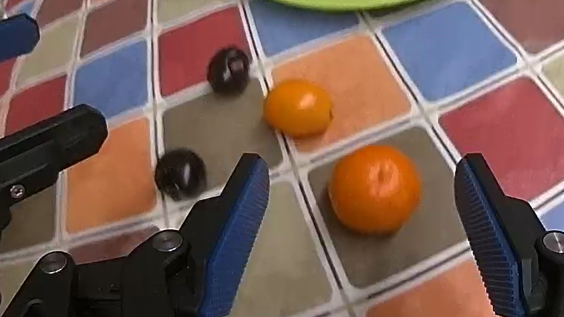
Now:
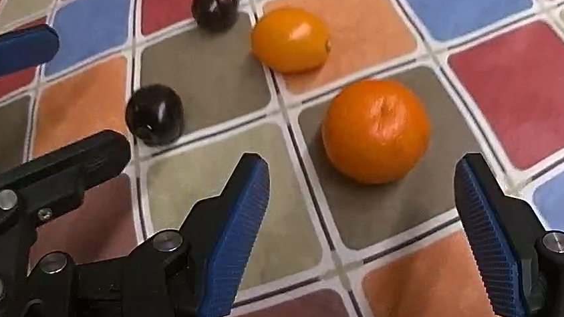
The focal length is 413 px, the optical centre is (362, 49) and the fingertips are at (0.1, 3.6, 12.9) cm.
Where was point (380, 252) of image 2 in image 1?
[382, 289]
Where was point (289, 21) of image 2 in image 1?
[296, 93]
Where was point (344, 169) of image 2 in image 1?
[349, 222]
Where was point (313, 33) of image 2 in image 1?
[318, 102]
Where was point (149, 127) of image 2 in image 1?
[176, 186]
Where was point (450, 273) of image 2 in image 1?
[442, 306]
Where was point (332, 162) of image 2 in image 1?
[338, 215]
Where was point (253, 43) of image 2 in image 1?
[265, 110]
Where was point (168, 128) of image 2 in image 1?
[193, 187]
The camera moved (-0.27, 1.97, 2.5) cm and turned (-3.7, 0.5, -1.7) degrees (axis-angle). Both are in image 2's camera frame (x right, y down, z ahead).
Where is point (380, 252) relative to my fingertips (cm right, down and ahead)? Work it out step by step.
Match in image 1: (382, 289)
Lens distortion: too large to triangulate
Depth by eye: about 14.2 cm
Right of the camera: about 0.7 cm
Down from the camera: about 7.6 cm
From the fingertips = (right, down, depth) - fingertips = (0.7, 7.6, 14.2) - (0.1, 3.6, 12.9) = (0.6, 4.0, 1.3) cm
Would the fingertips close on that exact spot? no
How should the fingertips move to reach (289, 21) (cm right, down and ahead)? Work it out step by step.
Match in image 1: (296, 93)
Lens distortion: small
With the camera's turn undone = (296, 93) rotated by (3.7, -0.5, 1.7) degrees = (292, 64)
Disparity in y = 64 - 21 = 43 px
Pixels from centre = 64 - 49 = 15 px
Depth = (focal length * move down - pixels from centre * move ahead) / disparity = (413 * 1.97 - 15 * 2.5) / 43 = (813.61 - 37.5) / 43 = 776.11 / 43 = 18.0 cm
Right of the camera = (x - centre x) * depth / focal length = (289 - 362) * 18.0 / 413 = -3.2 cm
Down from the camera = (y - centre y) * depth / focal length = (21 - 49) * 18.0 / 413 = -1.2 cm
From the fingertips = (right, down, depth) - fingertips = (-3.2, -1.2, 18.0) - (0.1, 3.6, 12.9) = (-3.3, -4.8, 5.1) cm
Would the fingertips close on that exact spot? no
